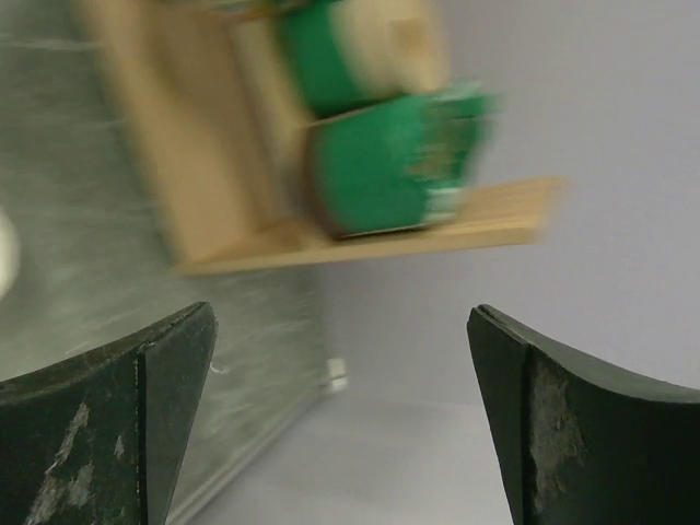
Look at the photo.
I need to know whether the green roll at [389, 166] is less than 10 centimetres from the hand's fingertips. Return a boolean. False
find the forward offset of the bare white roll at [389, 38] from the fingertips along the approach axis 26.4 centimetres from the fingertips.
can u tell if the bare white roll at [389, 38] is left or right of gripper right
